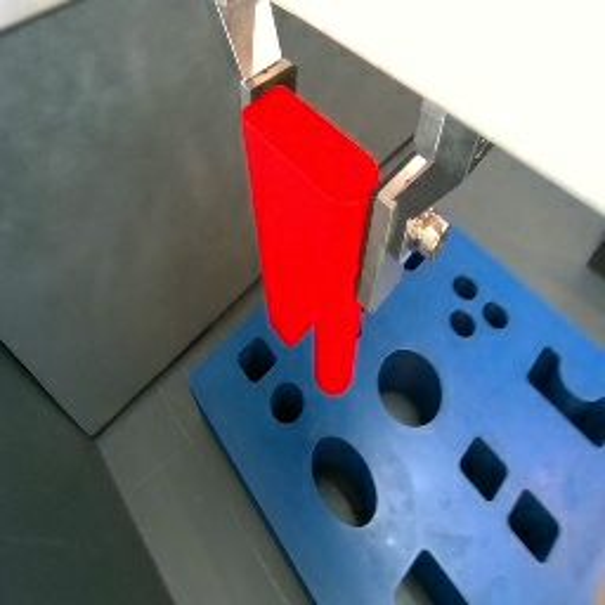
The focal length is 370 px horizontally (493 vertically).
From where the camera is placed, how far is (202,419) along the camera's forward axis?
293 millimetres

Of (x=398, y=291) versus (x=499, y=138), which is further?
(x=398, y=291)

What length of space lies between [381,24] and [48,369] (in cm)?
28.3

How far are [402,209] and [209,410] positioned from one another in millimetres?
178

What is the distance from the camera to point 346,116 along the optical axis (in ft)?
1.280

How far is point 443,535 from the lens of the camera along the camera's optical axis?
206 mm

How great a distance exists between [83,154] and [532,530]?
360mm

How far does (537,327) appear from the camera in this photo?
0.874 feet

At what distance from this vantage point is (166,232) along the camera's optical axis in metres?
0.303

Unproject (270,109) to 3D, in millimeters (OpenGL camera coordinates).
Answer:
(-9, 51, -129)

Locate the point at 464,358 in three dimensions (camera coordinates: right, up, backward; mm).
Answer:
(118, -28, -257)

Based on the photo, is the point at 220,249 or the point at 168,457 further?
the point at 220,249

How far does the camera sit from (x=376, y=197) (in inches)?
4.28

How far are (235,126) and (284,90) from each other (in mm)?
211

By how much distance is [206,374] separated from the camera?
256 millimetres

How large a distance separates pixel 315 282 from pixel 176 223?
20.4cm

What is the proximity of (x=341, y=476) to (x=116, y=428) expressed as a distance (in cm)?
17.7

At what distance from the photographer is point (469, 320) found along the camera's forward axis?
0.275 metres

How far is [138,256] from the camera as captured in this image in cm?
29.3

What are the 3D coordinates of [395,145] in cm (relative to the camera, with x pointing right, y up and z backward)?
(11.6, 13.9, -42.7)

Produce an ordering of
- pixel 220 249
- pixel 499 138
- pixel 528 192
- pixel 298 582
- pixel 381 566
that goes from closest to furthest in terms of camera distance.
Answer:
pixel 499 138 → pixel 381 566 → pixel 298 582 → pixel 220 249 → pixel 528 192

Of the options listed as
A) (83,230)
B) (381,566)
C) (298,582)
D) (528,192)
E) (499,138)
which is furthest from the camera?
(528,192)

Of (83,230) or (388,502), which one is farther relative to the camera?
(83,230)
